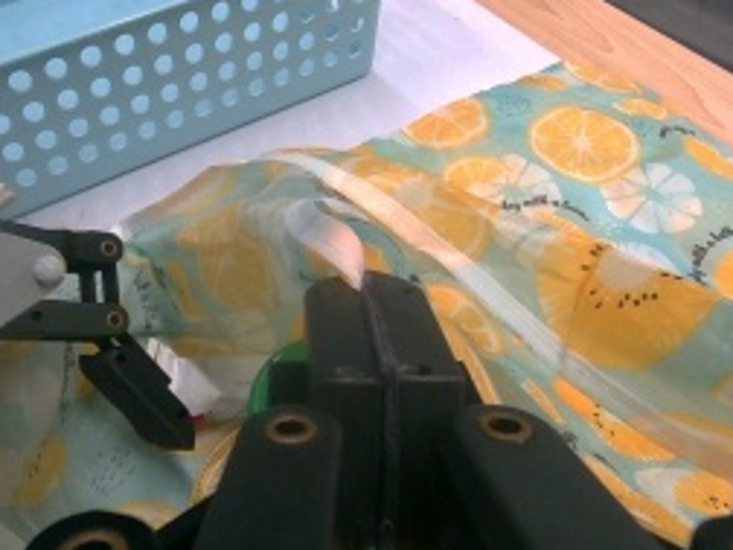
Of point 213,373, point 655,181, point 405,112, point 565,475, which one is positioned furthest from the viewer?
point 405,112

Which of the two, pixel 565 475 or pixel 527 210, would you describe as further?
pixel 527 210

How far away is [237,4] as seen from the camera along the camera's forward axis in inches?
10.74

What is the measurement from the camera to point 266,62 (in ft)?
1.014

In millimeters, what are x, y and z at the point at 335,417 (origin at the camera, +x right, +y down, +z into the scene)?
(-4, 18, 80)

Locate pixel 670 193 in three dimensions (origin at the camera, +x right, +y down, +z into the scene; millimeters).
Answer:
(137, -37, 302)

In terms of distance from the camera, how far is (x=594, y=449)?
21.6 cm

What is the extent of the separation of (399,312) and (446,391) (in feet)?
0.070

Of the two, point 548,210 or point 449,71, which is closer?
point 548,210

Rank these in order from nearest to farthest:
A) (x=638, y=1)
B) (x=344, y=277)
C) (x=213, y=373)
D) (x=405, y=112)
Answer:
(x=344, y=277), (x=213, y=373), (x=405, y=112), (x=638, y=1)

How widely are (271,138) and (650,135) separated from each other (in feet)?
0.618

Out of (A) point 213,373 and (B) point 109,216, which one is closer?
(A) point 213,373

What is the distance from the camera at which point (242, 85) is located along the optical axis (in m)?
0.310

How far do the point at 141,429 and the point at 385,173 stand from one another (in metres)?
0.113

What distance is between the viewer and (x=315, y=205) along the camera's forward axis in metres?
0.170

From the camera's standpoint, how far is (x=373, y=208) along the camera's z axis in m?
0.180

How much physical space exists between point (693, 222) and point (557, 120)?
0.082 meters

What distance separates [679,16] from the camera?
5.424 feet

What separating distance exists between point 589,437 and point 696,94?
267 mm

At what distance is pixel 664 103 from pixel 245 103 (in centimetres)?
22.1

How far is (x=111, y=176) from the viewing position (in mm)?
302

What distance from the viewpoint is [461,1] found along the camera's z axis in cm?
41.3

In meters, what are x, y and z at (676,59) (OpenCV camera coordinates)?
(0.191, -0.134, 0.416)
